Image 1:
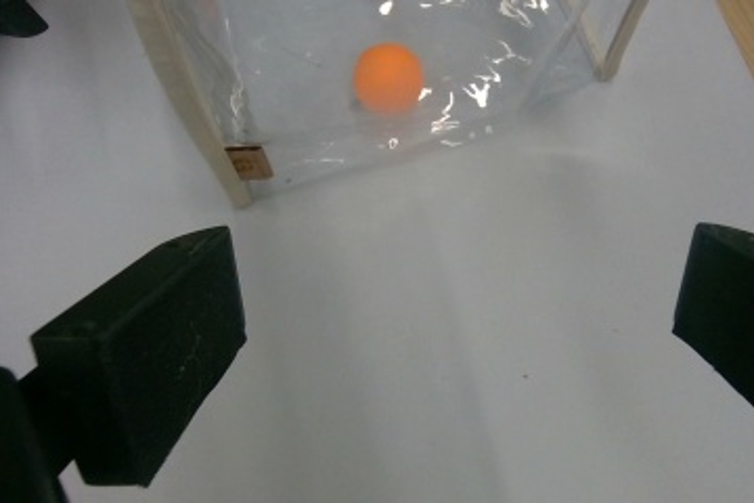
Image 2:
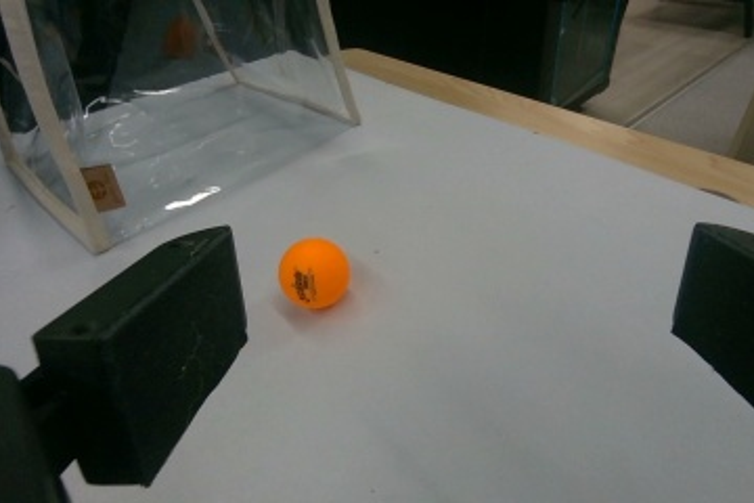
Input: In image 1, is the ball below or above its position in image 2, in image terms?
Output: Above
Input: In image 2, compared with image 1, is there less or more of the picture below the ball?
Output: Less
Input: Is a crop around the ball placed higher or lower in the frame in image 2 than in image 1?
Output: Lower
